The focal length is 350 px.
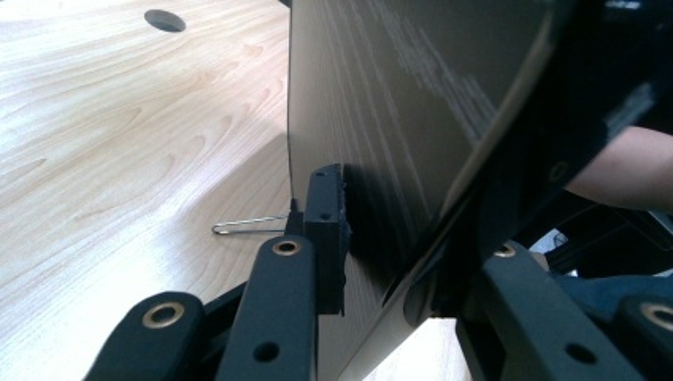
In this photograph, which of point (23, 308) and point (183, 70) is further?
point (183, 70)

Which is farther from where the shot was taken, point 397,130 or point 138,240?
point 138,240

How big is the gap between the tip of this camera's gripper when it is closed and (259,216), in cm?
23.4

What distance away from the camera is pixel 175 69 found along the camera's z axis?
1.314 feet

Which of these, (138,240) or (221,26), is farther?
(221,26)

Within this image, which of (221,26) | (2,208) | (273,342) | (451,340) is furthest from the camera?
(221,26)

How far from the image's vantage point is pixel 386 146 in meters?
0.079

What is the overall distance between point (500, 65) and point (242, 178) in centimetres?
32.6

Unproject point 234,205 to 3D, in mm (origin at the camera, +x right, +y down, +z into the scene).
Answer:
(-96, 14, 324)

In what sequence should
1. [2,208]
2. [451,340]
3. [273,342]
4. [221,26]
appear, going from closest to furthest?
[273,342] → [2,208] → [451,340] → [221,26]

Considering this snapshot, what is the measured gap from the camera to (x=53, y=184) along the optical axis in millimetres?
264

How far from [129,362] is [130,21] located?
48.8 centimetres

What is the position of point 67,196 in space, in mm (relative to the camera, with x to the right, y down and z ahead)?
(-208, 4, 264)

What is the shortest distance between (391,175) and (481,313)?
34mm

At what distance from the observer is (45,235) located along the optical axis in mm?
241

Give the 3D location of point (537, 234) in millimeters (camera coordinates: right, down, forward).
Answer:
(348, 75, 593)

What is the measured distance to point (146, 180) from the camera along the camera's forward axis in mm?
301

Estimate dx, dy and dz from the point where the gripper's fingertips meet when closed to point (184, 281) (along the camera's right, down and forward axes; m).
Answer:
(-0.126, 0.068, 0.153)

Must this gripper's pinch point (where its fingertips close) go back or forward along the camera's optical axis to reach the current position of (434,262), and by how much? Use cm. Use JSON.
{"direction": "back", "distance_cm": 4.9}

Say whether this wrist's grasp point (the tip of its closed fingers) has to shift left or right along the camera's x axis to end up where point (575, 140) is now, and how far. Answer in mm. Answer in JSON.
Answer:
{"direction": "right", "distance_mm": 20}

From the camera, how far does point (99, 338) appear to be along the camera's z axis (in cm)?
22.0

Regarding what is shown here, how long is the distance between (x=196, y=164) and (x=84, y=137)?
0.307 ft

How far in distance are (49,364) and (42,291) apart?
4.7 centimetres

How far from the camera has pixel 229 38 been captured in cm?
48.5

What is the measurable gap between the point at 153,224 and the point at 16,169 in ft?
0.346

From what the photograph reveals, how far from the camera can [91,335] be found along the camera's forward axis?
0.719 feet

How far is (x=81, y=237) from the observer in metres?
0.251
